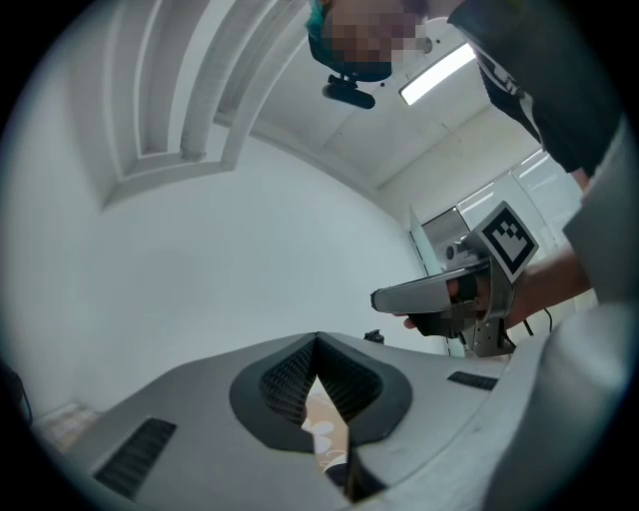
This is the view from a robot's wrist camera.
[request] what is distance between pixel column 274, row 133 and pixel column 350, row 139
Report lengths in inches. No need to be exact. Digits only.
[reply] 44
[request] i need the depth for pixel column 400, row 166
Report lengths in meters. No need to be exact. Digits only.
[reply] 2.27
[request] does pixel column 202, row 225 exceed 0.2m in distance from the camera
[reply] yes
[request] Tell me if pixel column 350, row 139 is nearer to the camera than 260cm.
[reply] yes
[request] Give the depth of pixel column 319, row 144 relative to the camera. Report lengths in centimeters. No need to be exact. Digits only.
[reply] 178
